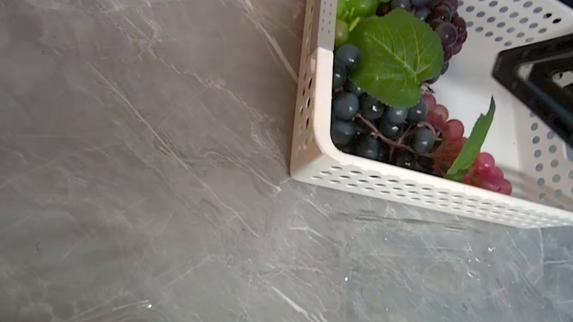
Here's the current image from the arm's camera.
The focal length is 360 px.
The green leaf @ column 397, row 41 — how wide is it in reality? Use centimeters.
6.4
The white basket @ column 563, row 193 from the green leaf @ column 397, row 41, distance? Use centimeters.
22.7
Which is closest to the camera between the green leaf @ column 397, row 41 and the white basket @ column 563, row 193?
green leaf
